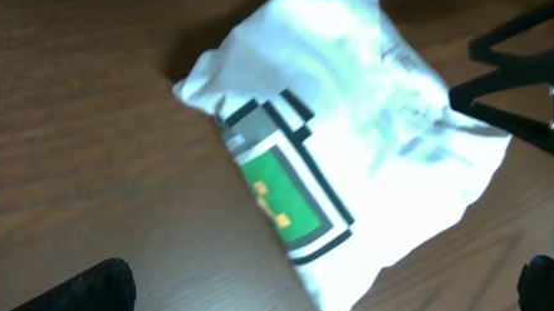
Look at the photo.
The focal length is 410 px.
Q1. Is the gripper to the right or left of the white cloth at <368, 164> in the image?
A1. left

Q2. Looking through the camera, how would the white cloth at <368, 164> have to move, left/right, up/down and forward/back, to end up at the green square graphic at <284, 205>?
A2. left by 5.5 centimetres, down by 2.4 centimetres, back by 2.3 centimetres

